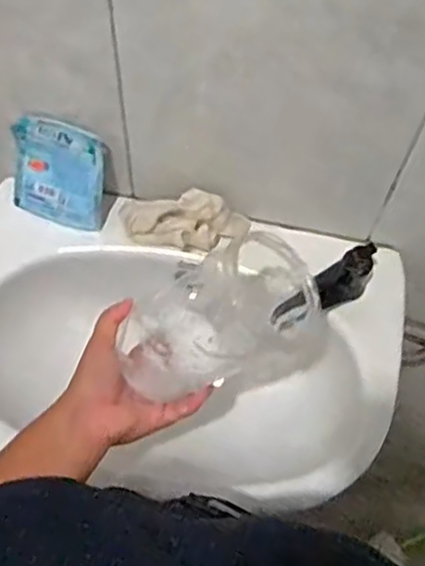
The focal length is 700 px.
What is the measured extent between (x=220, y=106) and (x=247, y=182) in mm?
99

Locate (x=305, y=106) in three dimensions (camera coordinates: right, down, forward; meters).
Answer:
(0.075, -0.142, 0.560)

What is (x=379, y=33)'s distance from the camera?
0.481 meters

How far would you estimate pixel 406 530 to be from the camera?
4.454ft

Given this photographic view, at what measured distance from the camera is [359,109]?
549 mm

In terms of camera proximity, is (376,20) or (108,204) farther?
(108,204)

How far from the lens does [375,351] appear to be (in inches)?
26.41

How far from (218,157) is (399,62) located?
198 millimetres

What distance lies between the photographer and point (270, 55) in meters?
0.526

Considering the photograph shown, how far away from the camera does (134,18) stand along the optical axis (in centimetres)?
51.7

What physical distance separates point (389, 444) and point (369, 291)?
2.384ft

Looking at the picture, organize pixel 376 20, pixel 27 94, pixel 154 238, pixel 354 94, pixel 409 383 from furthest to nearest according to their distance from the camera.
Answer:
pixel 409 383 > pixel 154 238 > pixel 27 94 > pixel 354 94 > pixel 376 20

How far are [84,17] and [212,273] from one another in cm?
26.7

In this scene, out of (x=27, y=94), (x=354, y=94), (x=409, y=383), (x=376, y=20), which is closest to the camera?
(x=376, y=20)

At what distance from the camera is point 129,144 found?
64.4 centimetres

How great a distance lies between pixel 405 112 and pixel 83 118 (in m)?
0.280

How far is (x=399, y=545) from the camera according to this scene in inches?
53.48

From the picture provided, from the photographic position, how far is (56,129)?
653 millimetres

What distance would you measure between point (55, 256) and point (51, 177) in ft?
0.266

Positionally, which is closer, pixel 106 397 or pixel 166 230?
pixel 106 397

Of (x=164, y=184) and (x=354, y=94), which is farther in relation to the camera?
(x=164, y=184)

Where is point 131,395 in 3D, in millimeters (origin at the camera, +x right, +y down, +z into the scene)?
(-67, 93, 579)

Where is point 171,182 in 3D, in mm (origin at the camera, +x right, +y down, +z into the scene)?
(-40, -99, 684)
